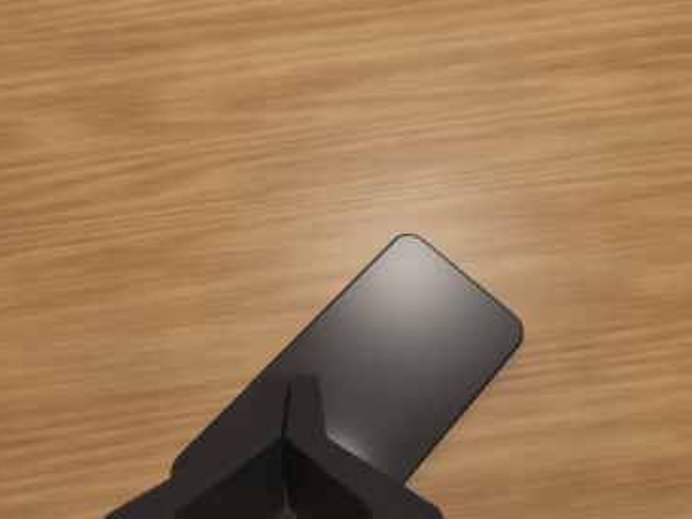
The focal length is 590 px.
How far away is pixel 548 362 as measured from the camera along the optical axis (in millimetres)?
269

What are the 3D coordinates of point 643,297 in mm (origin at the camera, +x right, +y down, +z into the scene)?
(140, 18, 282)

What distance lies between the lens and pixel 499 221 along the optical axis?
0.965ft

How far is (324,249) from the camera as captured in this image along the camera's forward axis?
0.285 meters

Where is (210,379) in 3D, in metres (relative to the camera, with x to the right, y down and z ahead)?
(-0.061, 0.053, 0.260)

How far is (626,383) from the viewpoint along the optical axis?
0.267 m

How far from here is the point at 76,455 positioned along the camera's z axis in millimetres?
247

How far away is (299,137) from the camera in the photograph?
308 millimetres

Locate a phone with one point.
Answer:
(375, 386)

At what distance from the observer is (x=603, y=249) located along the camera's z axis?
0.290 m

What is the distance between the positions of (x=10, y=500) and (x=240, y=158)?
0.184m

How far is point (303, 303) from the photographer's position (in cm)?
27.5

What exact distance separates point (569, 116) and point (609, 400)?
0.149 m
